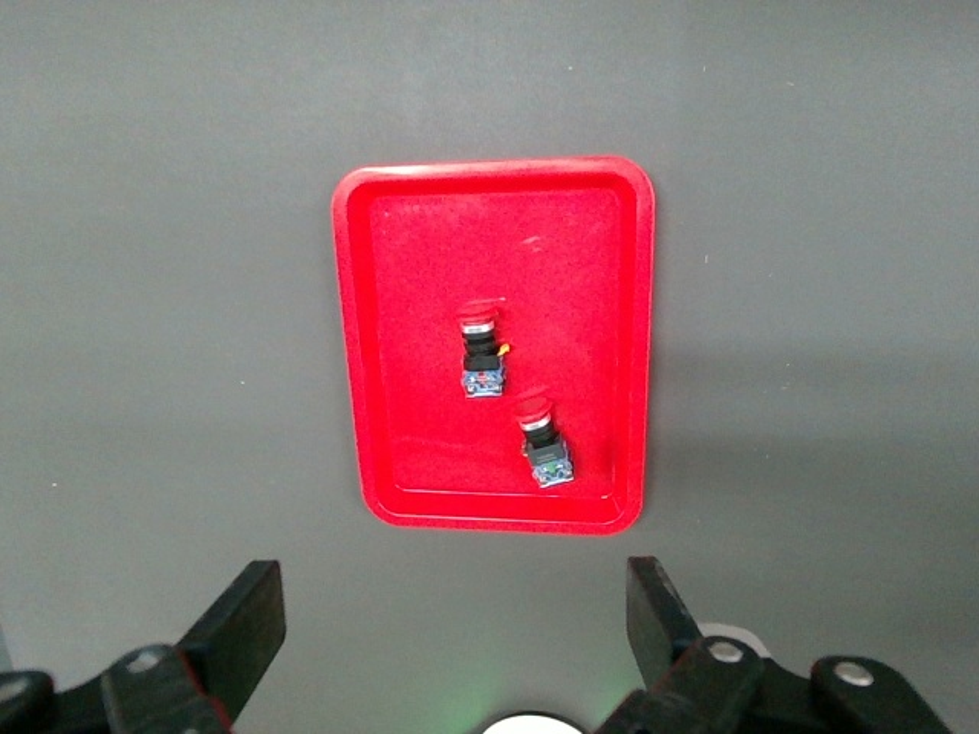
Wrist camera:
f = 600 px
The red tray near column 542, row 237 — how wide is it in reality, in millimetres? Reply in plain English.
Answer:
The estimated width of the red tray near column 542, row 237 is 266 millimetres.
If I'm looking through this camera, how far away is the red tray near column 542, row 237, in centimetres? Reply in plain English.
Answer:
The distance between the lens and the red tray near column 542, row 237 is 50.8 centimetres.
